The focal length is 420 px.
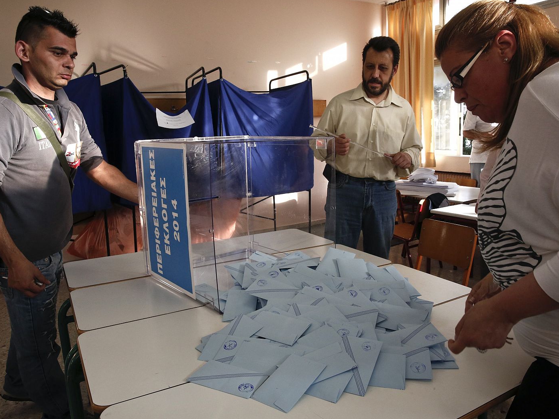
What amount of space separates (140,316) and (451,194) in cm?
311

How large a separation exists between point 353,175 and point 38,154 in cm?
151

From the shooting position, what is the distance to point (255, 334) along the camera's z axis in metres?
1.03

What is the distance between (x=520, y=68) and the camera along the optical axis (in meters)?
0.75

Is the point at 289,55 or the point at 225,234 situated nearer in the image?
the point at 225,234

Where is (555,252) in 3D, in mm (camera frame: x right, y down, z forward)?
(472, 74, 698)

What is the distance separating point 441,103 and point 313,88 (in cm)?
176

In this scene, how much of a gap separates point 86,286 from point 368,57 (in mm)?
1900

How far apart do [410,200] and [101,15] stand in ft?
11.6

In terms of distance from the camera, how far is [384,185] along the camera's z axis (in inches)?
92.6

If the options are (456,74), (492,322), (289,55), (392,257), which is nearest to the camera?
(492,322)

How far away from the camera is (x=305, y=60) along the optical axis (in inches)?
210

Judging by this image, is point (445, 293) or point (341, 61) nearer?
point (445, 293)

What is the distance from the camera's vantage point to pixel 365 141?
7.99 ft

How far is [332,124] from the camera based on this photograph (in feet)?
8.26

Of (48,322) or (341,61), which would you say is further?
(341,61)

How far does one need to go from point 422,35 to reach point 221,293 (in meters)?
5.23

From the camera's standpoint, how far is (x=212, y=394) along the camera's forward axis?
85cm

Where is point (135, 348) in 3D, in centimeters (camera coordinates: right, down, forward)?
(-36, 35, 106)

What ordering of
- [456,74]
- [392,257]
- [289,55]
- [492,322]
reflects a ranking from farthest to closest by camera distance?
[289,55], [392,257], [456,74], [492,322]

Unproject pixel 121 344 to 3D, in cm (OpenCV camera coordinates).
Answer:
(-40, 35, 108)

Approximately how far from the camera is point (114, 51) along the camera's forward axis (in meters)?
4.14

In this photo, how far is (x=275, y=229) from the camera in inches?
76.0
